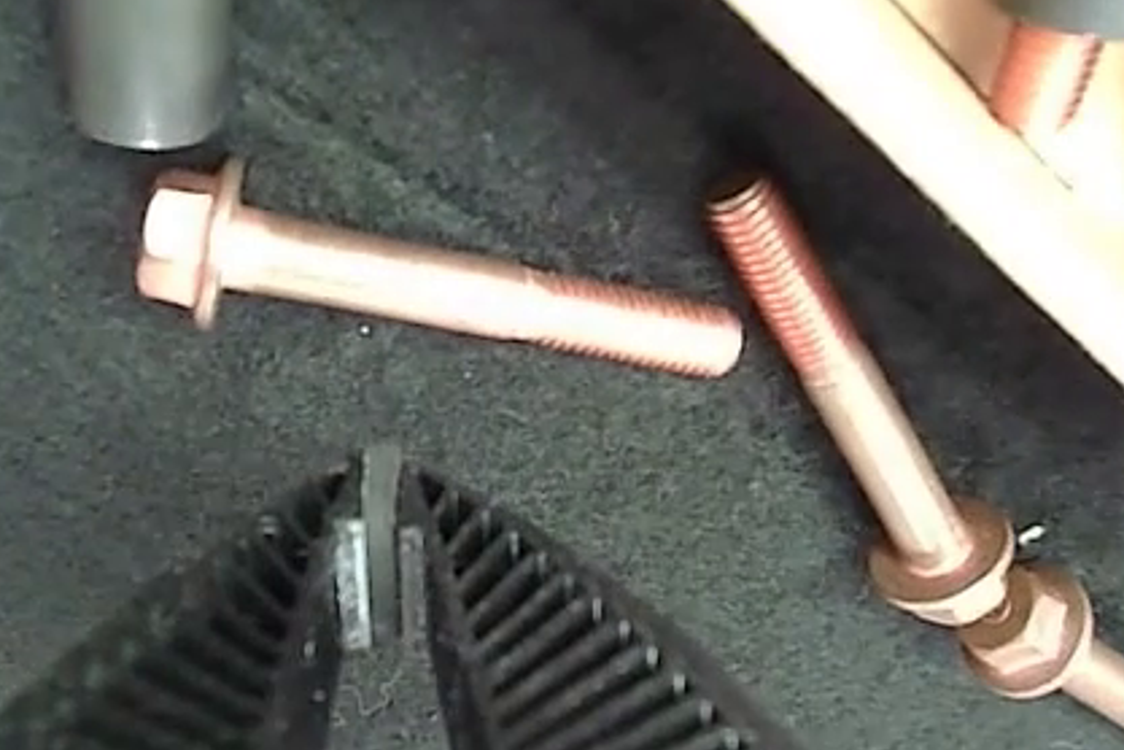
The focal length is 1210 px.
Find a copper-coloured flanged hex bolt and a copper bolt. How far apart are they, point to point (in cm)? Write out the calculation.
Copper-coloured flanged hex bolt: at (214, 244), depth ≈ 13.8 cm
Copper bolt: at (1047, 68), depth ≈ 12.5 cm
Offset across the image ≈ 9.0 cm
Depth offset = 13.8 - 12.5 = 1.3 cm
Distance = sqrt(offset across the image^2 + depth offset^2) = sqrt(9.0^2 + 1.3^2) = 9.1 cm
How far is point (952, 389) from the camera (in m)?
0.157
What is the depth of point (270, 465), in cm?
17.0
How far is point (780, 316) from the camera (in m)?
0.147
